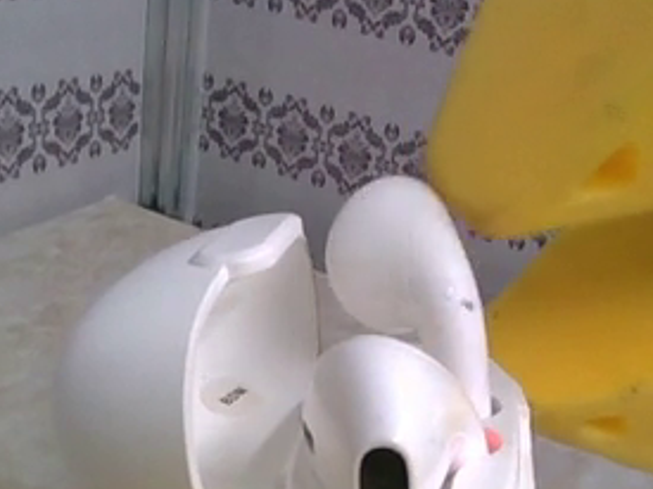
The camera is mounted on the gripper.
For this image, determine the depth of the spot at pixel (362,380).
Looks like 6.7cm.

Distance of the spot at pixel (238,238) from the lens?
About 7.8cm from the camera.

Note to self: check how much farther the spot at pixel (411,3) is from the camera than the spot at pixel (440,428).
64.2cm more distance.

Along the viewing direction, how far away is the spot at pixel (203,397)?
The camera is 6.8cm from the spot at pixel (203,397).

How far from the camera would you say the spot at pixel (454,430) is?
That's 6.9cm.

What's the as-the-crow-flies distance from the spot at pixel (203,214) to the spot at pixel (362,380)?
Somewhere around 80.9cm.

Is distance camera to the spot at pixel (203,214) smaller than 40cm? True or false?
false

